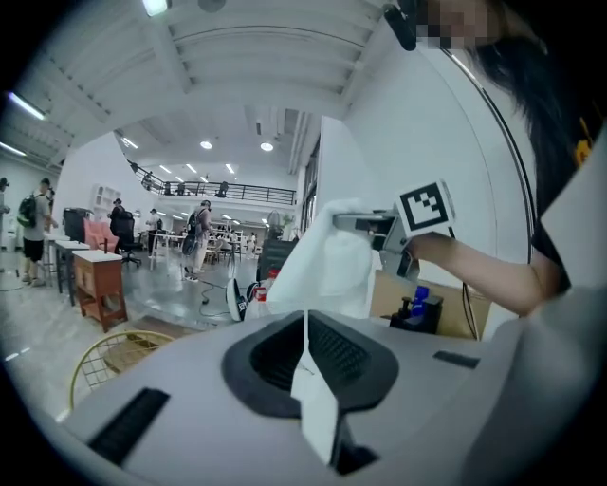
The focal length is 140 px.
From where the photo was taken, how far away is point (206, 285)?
2.063m

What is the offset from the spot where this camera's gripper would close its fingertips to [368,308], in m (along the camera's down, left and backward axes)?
(0.365, -0.389, -0.693)

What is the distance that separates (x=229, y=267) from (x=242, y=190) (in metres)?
4.476

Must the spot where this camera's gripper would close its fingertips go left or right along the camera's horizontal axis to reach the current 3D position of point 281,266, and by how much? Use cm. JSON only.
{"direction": "left", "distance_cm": 25.9}

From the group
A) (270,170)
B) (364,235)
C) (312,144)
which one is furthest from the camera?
(270,170)

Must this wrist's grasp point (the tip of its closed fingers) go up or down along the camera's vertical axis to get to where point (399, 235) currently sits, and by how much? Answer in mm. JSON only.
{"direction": "up", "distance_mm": 61}

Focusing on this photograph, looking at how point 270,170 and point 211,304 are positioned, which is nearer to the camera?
point 211,304

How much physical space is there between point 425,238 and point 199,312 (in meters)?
1.830

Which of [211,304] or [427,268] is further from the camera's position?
[211,304]

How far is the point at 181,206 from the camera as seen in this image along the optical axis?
5.635m

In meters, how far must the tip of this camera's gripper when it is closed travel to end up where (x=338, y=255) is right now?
0.138

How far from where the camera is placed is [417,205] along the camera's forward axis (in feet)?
0.493

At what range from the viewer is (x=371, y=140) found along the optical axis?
90.5 centimetres

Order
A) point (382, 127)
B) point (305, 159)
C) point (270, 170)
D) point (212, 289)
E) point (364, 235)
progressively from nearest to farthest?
point (364, 235) < point (382, 127) < point (212, 289) < point (305, 159) < point (270, 170)

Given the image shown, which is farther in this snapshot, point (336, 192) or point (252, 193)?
point (252, 193)

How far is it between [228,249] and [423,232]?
4.363 m

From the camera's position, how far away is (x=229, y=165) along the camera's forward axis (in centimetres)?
602.0

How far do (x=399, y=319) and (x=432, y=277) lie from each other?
0.678ft

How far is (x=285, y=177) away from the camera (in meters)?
6.860

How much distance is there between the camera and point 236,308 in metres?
1.193

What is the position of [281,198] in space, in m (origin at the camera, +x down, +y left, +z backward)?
(-2.133, 1.191, -6.983)

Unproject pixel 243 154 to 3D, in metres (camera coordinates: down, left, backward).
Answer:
(-4.096, 2.898, -5.822)

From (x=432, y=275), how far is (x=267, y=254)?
53.25 inches

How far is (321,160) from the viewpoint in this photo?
8.254 feet

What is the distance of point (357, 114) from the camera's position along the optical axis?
3.573 feet

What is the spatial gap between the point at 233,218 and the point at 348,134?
23.514ft

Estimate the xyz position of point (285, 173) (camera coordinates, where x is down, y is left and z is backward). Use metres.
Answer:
(-3.450, 1.007, -6.814)
